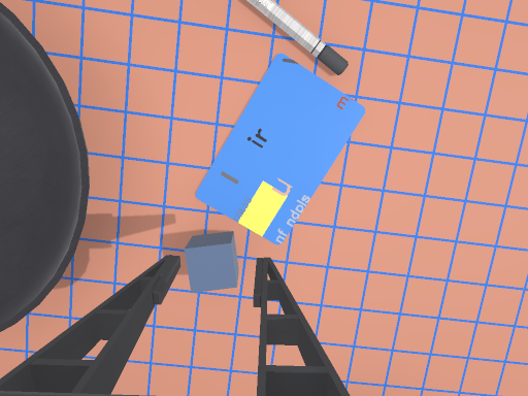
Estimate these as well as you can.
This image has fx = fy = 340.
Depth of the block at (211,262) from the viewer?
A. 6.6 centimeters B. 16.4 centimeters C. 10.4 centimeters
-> B.
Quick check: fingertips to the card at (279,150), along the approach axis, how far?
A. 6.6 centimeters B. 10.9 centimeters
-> A.
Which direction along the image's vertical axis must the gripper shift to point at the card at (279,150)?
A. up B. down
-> A.
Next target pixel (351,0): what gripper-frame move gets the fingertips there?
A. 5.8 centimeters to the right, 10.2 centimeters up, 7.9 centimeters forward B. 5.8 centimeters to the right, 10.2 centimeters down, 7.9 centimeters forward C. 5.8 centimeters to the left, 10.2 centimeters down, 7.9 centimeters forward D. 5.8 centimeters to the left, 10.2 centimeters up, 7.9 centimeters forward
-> A.
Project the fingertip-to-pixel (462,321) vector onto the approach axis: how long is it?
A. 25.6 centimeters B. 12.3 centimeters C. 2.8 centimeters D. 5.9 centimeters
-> D.
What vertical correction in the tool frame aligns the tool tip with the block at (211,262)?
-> 1.9 centimeters down
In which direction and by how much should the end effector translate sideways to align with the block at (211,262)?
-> 0.9 centimeters to the left
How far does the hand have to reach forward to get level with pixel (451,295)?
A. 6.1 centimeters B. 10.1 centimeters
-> A.
